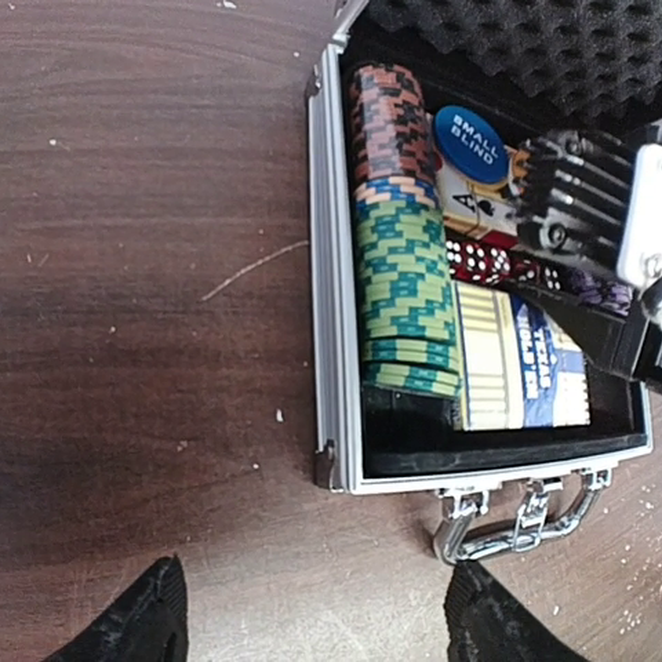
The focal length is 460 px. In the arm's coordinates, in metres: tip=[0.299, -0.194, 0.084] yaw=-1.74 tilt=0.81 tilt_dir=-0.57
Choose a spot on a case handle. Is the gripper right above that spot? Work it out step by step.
Case handle: pixel (508, 517)
Where the gripper would land: (240, 545)
Error right in the image ≈ 0.133 m
Error up in the image ≈ 0.003 m
Image right, in the arm's axes = (cos(yaw), sin(yaw)) = (cos(-1.74), sin(-1.74)) = (-0.168, -0.986)
Image up, in the arm's axes = (-sin(yaw), cos(yaw)) = (0.986, -0.168)
Move = error right × image right + error up × image up = 0.133 × (-0.168, -0.986) + 0.003 × (0.986, -0.168) = (-0.019, -0.132) m
Target = tip + move = (0.299, -0.194) + (-0.019, -0.132) = (0.280, -0.326) m
Length of the move = √((-0.019)² + (-0.132)²) = 0.133 m
Lined up (within 0.02 m)? 0.133 ≥ 0.02, so no
